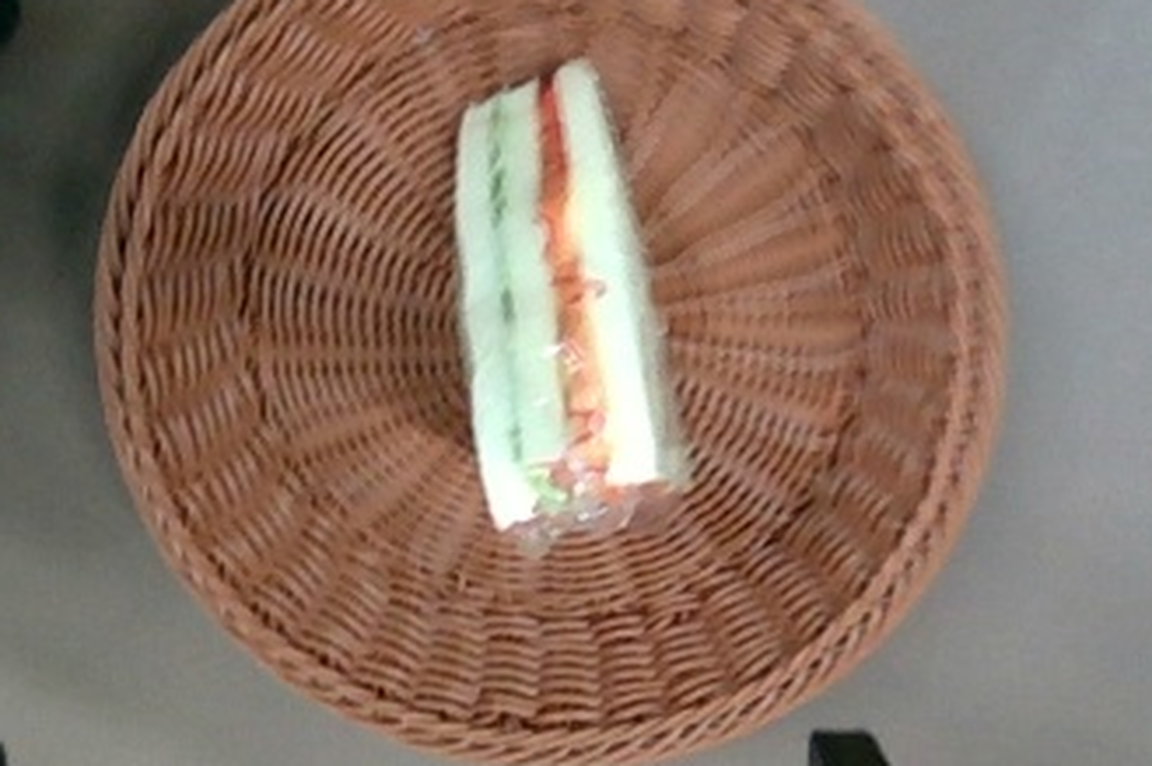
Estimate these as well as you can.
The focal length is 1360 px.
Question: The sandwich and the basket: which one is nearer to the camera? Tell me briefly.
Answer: The sandwich, by the look of it.

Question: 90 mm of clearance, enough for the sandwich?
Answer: Yes.

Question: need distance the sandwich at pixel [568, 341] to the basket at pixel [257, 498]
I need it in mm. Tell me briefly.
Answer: It's about 164 mm.

